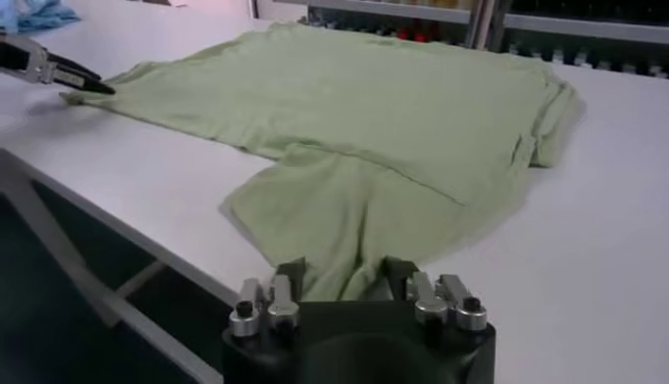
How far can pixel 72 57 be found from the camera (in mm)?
563

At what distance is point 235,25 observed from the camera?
67.0 cm

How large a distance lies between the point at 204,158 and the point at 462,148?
0.253 metres

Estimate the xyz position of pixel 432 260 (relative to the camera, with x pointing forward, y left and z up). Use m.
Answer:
(0.242, -0.066, -0.045)

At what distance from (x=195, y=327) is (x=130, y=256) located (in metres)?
0.391

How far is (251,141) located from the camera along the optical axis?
35.5 centimetres

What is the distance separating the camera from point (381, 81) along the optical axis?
46.2 centimetres

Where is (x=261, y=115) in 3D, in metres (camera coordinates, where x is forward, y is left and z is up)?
(0.397, 0.087, 0.093)

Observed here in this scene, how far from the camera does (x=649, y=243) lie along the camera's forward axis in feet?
0.810

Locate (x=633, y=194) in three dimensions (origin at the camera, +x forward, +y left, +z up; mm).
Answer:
(285, -245, 1)

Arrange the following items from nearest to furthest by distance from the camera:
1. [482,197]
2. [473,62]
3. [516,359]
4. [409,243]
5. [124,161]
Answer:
[516,359]
[409,243]
[482,197]
[124,161]
[473,62]

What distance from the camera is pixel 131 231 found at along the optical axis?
277 mm

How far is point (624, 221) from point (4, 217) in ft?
6.313

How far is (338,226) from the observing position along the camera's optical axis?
0.261 metres

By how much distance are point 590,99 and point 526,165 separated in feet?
0.585

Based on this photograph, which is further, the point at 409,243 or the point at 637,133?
the point at 637,133

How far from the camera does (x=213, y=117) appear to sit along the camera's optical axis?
398 millimetres

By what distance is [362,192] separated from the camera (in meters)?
0.292

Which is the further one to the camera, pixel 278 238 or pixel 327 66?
pixel 327 66

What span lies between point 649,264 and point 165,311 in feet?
3.595

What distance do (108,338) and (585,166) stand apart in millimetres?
1176

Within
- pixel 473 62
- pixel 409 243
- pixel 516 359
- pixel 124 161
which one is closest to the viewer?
pixel 516 359

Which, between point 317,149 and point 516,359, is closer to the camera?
point 516,359
